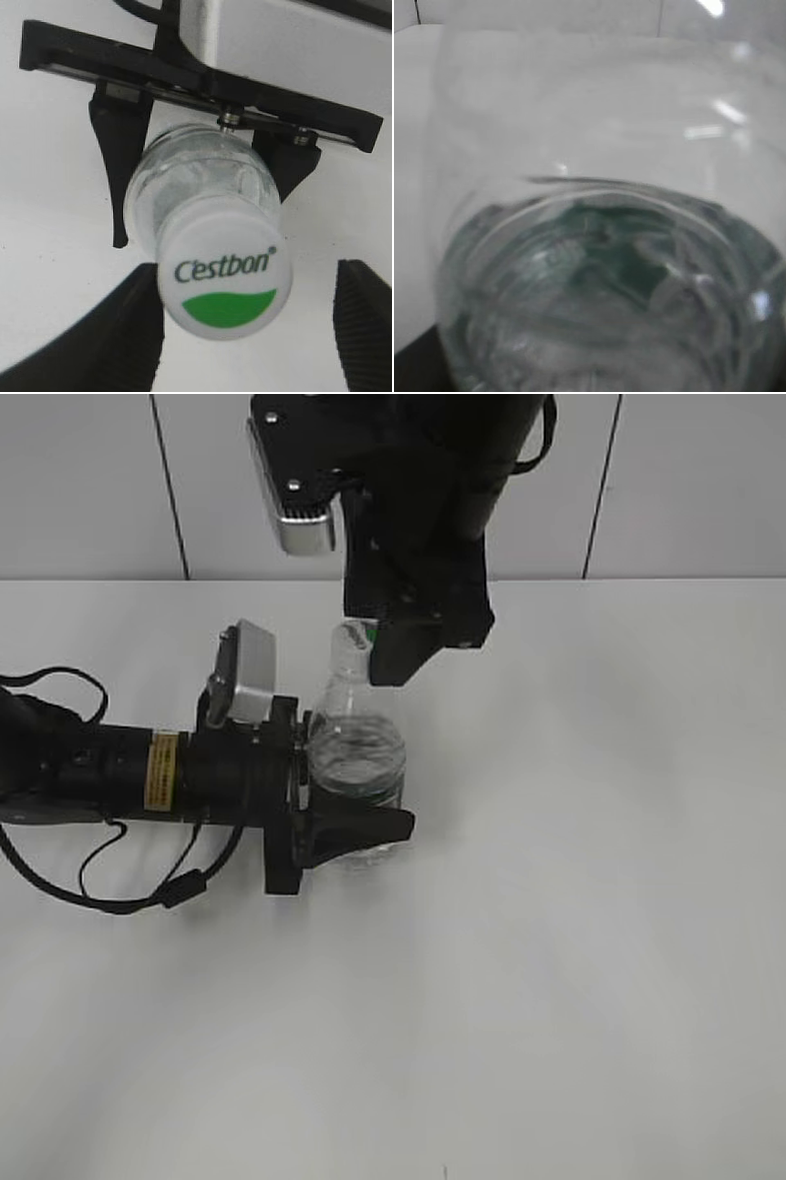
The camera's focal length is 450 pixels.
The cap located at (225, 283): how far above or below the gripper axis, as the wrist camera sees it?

up: 0.015 meters

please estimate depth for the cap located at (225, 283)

0.099 meters

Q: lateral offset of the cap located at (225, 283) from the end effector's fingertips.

left: 0.006 meters

